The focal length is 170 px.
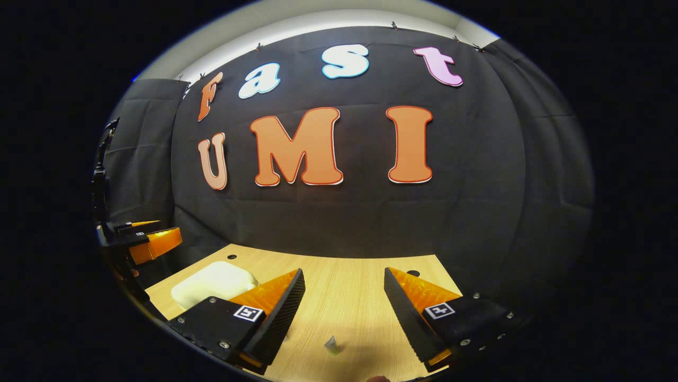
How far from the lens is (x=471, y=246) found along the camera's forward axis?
0.577 metres

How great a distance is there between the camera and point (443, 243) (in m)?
0.615

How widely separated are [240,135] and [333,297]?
775 mm

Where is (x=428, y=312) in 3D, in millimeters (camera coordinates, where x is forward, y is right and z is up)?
(65, 50, -74)

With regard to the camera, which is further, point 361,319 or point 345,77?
point 345,77

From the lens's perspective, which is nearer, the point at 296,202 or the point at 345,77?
the point at 345,77

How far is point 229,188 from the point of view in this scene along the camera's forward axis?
0.676 metres

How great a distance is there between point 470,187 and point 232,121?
1024 mm

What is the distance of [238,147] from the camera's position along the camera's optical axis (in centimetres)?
60.1

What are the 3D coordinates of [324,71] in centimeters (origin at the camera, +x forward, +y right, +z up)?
(46.4, -5.7, 51.8)

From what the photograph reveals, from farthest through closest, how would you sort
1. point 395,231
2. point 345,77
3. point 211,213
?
1. point 211,213
2. point 395,231
3. point 345,77

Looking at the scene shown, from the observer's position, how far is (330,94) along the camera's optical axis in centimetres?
48.9

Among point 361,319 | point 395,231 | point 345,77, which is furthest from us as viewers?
point 395,231

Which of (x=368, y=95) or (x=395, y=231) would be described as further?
(x=395, y=231)

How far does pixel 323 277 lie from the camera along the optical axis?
57.4cm

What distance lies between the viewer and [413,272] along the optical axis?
555 millimetres

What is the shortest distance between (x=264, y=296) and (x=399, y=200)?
1.835 ft

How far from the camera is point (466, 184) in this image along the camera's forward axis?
0.516 m

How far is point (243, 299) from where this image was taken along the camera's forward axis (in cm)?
8.5

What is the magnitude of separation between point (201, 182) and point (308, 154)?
665 mm

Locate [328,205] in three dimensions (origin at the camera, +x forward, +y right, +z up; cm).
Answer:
(62.8, -4.4, -3.6)

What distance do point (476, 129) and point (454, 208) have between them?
361 millimetres

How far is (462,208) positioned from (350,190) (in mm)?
454
